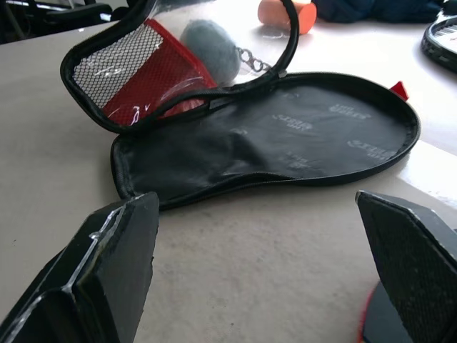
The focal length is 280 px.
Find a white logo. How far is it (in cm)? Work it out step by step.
Pixel: (376, 153)
Opposite edges: (347, 143), (390, 157)
Span in the image = sqrt((390 - 347)**2 + (157 - 143)**2) = 45 px
Physical span ~ 3.1 cm
Depth = focal length * physical span / span in the image = 280 * 3.1 / 45 = 19.3 cm
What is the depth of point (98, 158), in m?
0.233
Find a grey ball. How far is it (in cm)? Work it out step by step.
Pixel: (203, 37)
Opposite edges: (191, 22), (236, 75)
Span in the image = sqrt((236 - 191)**2 + (75 - 22)**2) = 70 px
Physical span ~ 7.2 cm
Depth = focal length * physical span / span in the image = 280 * 7.2 / 70 = 28.8 cm
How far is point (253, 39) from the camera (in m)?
0.397
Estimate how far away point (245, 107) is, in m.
0.264
